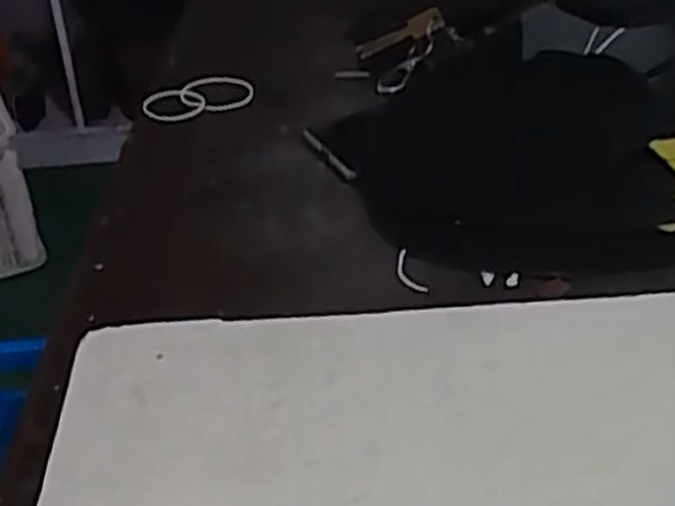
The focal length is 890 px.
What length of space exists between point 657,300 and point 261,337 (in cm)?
20.1

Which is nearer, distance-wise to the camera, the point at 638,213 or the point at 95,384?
the point at 95,384

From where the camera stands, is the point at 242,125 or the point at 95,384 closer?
the point at 95,384

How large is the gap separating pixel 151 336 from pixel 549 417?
0.20 m

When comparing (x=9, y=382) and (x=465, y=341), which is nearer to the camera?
(x=465, y=341)

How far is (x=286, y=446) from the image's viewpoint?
39.2cm

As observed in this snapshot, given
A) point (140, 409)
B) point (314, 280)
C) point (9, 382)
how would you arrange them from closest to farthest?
point (140, 409)
point (314, 280)
point (9, 382)

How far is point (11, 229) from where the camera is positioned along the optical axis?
160.4 centimetres

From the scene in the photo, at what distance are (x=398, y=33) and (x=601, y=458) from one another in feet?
1.36

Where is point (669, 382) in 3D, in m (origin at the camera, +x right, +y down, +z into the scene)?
(0.150, 0.059, 0.418)

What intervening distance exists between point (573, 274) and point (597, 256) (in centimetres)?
2.0

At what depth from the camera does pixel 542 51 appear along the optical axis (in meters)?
0.62

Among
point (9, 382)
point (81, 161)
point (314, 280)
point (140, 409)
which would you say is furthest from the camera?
point (81, 161)

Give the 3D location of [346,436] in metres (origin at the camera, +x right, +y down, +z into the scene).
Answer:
(0.004, 0.081, 0.394)

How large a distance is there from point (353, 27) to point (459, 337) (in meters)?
0.40

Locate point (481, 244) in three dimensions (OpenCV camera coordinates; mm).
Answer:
(79, -5, 500)

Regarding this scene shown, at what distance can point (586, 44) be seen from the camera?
61.4 centimetres

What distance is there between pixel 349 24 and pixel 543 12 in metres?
0.20

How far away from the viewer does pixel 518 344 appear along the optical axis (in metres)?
0.45

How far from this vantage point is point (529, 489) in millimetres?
370

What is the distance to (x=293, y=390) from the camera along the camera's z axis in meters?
0.42

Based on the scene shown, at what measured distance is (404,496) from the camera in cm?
36.8

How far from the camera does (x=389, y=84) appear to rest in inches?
26.04
